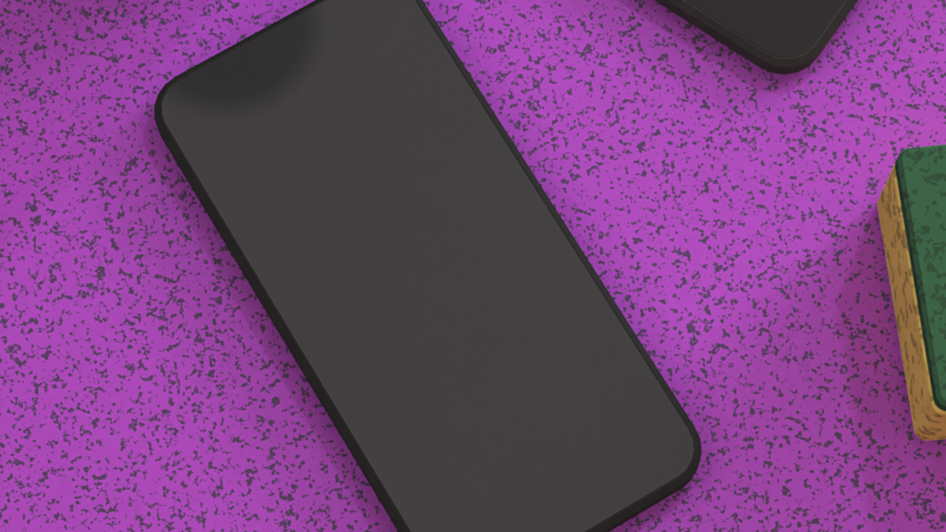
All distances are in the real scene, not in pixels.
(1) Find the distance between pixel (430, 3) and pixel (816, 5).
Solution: 97 mm
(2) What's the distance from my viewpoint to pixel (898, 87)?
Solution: 715 mm
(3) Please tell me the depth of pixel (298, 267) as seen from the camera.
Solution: 691 mm
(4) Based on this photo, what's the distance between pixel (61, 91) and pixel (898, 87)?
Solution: 209 mm
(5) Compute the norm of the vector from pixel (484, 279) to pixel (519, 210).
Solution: 19 mm
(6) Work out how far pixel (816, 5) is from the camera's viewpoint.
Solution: 712 mm
